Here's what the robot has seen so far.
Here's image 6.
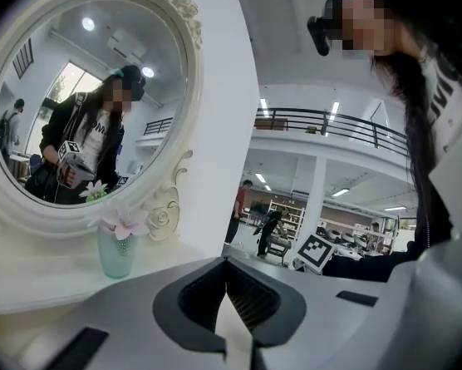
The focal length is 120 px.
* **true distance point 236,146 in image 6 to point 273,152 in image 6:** 2319mm
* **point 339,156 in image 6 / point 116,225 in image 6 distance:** 3077mm
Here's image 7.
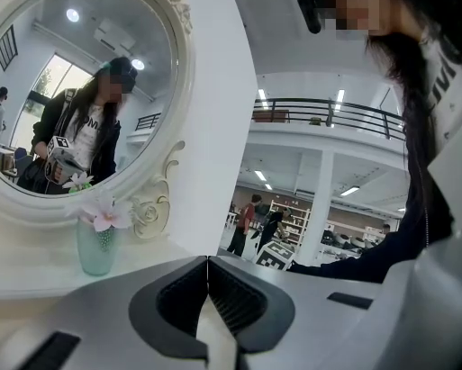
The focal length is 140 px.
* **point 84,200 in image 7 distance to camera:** 126mm
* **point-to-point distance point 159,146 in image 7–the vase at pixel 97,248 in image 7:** 261mm
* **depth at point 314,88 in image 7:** 2945mm
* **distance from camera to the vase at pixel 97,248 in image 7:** 140mm
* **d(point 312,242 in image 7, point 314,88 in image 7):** 3668mm
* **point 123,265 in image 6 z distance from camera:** 160mm
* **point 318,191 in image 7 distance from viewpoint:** 2164mm
